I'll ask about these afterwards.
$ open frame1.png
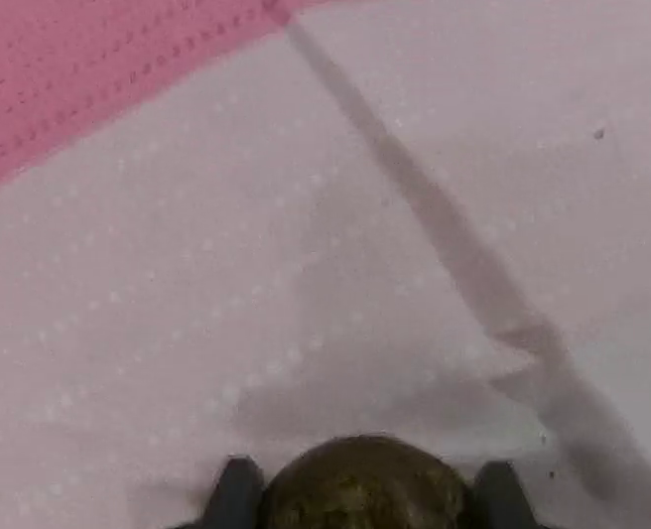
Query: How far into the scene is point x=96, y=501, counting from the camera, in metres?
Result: 0.118 metres
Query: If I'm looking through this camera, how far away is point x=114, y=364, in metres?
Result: 0.133 metres
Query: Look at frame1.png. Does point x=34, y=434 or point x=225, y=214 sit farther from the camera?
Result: point x=225, y=214
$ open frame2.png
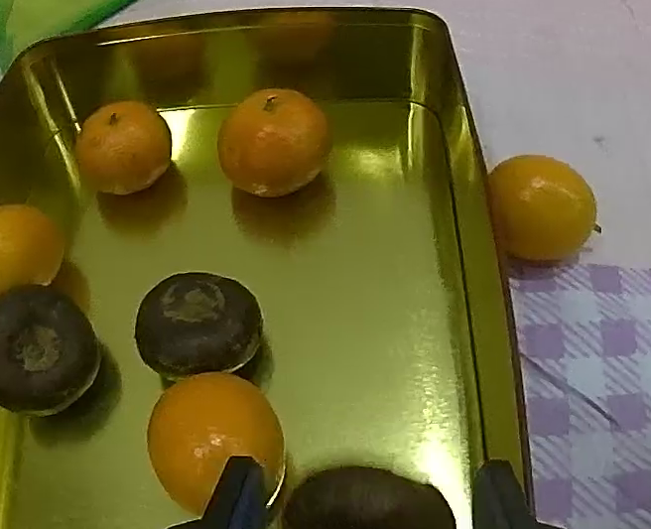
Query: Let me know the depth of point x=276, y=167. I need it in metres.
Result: 0.209 metres
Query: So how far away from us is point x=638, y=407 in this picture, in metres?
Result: 0.170 metres
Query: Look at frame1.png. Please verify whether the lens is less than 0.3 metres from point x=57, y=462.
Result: yes
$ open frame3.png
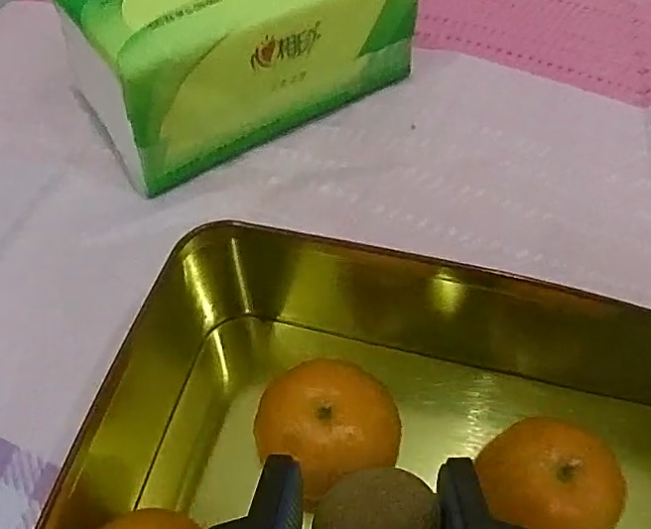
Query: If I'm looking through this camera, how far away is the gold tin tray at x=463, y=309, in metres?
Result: 0.160 metres
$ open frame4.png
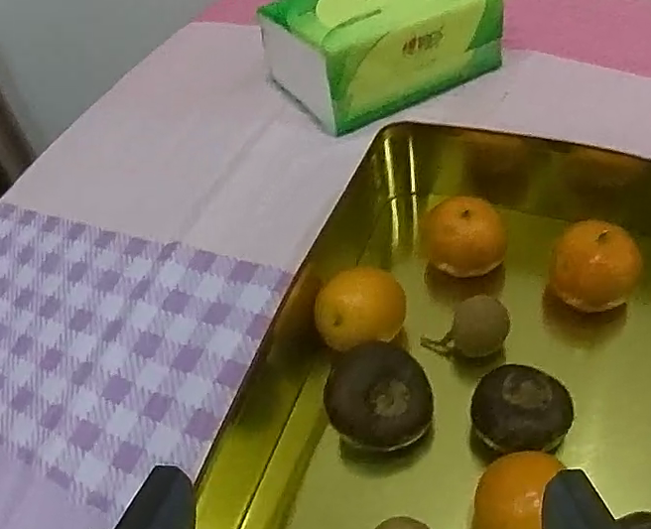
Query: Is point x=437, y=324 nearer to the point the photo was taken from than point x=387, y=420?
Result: no
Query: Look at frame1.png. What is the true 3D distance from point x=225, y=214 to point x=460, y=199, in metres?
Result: 0.057 metres
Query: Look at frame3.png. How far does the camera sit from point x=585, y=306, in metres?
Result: 0.144 metres
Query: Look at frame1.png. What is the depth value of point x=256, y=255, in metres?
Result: 0.143 metres
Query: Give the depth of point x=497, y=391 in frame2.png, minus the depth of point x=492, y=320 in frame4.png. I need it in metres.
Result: -0.091 metres
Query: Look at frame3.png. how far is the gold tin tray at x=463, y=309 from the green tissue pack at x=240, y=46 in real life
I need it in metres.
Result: 0.124 metres
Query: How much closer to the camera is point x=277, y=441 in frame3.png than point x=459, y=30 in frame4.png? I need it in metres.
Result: 0.211 metres
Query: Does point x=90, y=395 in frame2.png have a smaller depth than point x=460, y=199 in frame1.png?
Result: no
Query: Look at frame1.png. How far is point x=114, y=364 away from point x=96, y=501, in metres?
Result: 0.031 metres
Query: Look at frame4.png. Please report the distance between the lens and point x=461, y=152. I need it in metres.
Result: 0.284 metres
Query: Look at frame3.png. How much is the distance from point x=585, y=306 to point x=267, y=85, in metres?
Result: 0.147 metres
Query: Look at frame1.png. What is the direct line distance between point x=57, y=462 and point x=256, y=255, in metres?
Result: 0.067 metres
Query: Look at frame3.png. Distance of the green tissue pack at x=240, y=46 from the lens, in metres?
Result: 0.211 metres
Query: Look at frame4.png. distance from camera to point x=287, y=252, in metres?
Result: 0.305 metres
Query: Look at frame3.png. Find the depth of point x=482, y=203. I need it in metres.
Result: 0.227 metres
